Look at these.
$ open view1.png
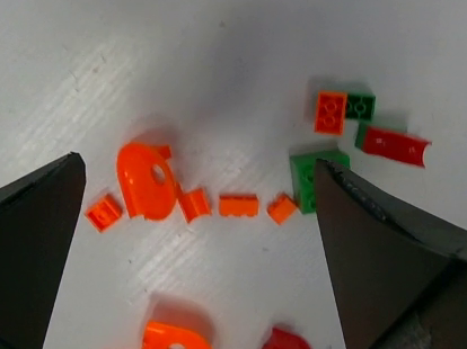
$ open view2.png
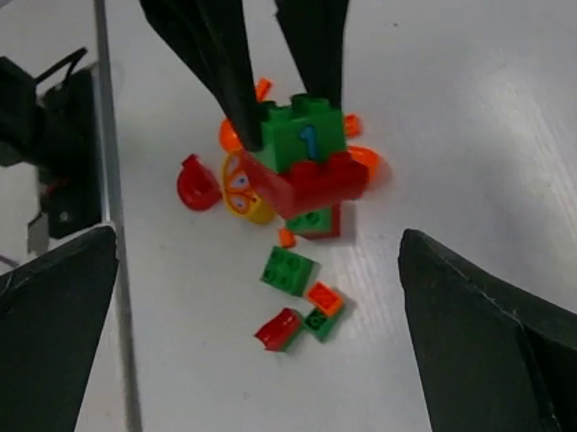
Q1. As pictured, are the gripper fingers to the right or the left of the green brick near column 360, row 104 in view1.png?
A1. left

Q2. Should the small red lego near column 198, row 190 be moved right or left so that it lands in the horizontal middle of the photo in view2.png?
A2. right

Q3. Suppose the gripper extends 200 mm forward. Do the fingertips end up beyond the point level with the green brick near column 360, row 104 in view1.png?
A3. yes

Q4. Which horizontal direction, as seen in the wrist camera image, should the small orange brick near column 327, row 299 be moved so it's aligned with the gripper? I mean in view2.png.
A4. left

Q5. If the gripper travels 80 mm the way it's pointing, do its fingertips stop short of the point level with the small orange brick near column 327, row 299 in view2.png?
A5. yes

